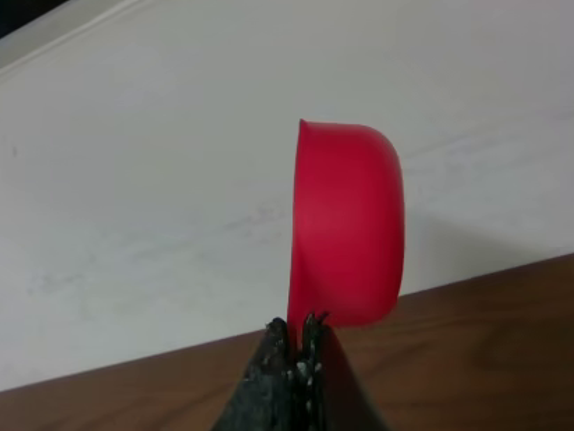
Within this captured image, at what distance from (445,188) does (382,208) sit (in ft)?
1.10

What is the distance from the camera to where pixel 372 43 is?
1.149ft

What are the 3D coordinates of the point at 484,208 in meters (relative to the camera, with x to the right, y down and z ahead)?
(0.183, -0.007, 0.418)

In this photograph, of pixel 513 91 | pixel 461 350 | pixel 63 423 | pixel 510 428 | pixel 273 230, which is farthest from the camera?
pixel 63 423

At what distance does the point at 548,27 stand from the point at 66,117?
40.6 centimetres

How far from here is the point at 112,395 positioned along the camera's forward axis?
0.55m

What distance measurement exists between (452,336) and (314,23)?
11.82 inches

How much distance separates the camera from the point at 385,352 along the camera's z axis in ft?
1.43

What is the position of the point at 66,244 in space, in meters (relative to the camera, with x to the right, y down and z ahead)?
(-0.238, 0.031, 0.487)

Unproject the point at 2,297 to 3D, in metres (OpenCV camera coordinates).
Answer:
(-0.342, 0.099, 0.542)

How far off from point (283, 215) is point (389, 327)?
15.5 cm

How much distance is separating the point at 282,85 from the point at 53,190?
0.838ft

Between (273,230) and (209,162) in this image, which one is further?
(273,230)

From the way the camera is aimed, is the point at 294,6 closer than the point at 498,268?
Yes

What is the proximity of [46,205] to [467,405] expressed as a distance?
434 millimetres

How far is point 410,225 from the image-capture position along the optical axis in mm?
436

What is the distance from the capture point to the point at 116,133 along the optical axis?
0.41 metres

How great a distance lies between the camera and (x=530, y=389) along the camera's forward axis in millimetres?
350

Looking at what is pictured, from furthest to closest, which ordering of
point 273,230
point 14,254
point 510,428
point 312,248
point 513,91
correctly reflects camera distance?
point 14,254, point 273,230, point 513,91, point 510,428, point 312,248

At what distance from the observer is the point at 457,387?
37.6cm

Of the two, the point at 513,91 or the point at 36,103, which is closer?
the point at 513,91

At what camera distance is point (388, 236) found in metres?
0.10

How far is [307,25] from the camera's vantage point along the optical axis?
0.35 meters
